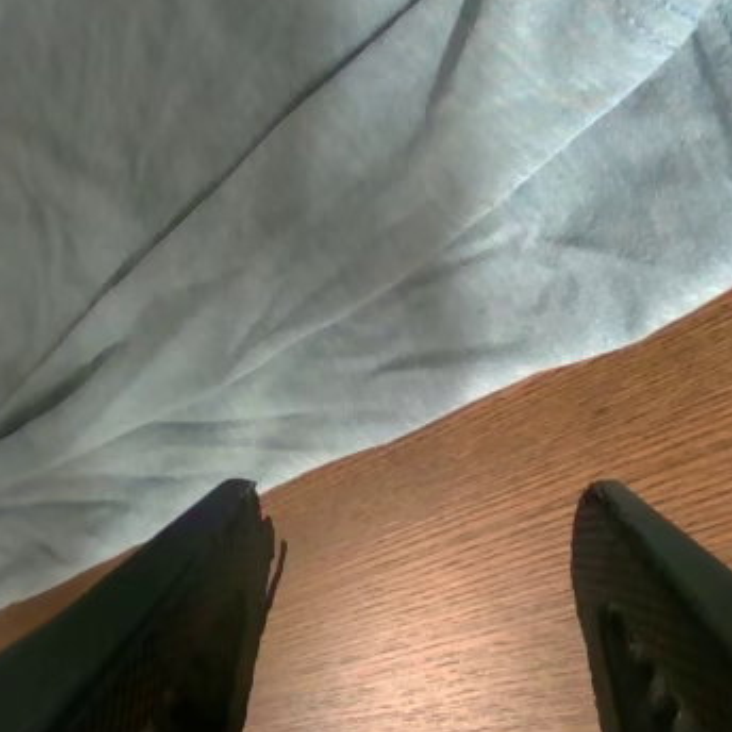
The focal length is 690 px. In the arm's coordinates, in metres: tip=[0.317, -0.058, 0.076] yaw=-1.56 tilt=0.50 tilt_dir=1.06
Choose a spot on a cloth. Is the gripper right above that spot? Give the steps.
Cloth: pixel (181, 222)
Going straight down, the gripper lands at: (572, 438)
Error right in the picture ≈ -0.117 m
Error up in the picture ≈ 0.053 m
Picture right, in the arm's axes = (cos(yaw), sin(yaw)) = (cos(-1.56), sin(-1.56)) = (0.011, -1.000)
Picture up, in the arm's axes = (-sin(yaw), cos(yaw)) = (1.000, 0.011)
Move = error right × picture right + error up × picture up = -0.117 × (0.011, -1.000) + 0.053 × (1.000, 0.011) = (0.052, 0.118) m
Goal = tip + move = (0.317, -0.058) + (0.052, 0.118) = (0.369, 0.060) m
Length of the move = √(0.052² + 0.118²) = 0.129 m
Lined up (within 0.02 m)? 0.129 ≥ 0.02, so no
